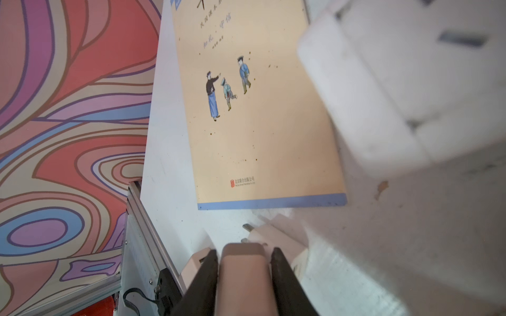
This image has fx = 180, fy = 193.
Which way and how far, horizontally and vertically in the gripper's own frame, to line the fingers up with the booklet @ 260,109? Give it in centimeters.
Move 1.1 centimeters right and 5.6 centimeters up.

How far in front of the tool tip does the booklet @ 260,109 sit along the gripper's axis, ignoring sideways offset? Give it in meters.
Something like 0.085 meters.

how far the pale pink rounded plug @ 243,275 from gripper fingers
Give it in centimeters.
2.0 centimeters, roughly.

